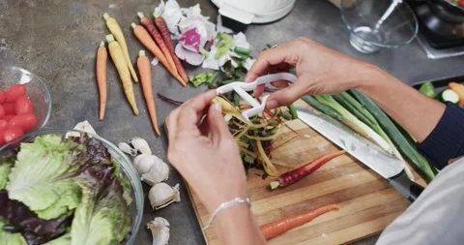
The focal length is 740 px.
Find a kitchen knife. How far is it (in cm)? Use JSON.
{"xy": [362, 151], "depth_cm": 123.2}
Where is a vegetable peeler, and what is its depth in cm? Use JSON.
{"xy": [252, 86], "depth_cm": 108.9}
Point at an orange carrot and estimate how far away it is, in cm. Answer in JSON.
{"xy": [148, 87], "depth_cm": 124.8}
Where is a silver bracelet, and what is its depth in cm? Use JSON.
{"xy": [225, 207], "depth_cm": 90.2}
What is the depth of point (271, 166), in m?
1.18
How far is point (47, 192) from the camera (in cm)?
97.9
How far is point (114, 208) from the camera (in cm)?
100.4
